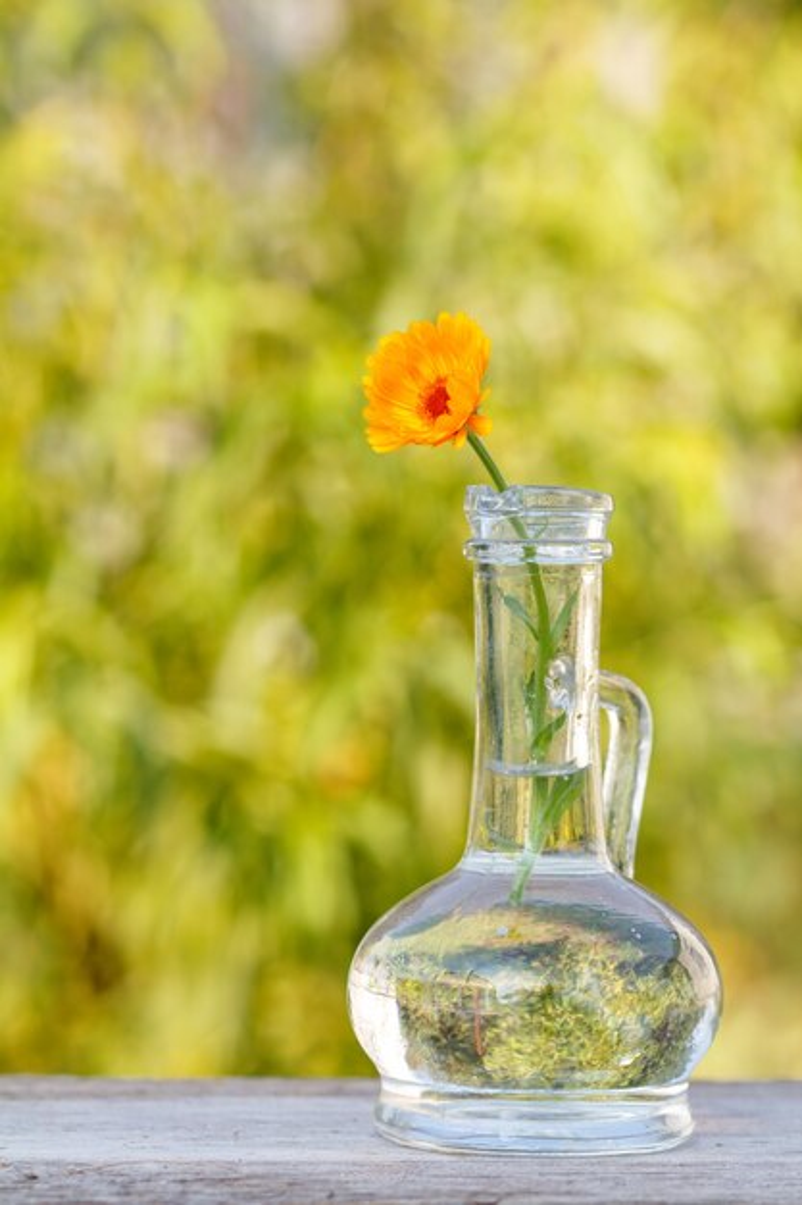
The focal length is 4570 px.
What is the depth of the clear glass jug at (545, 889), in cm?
118.2
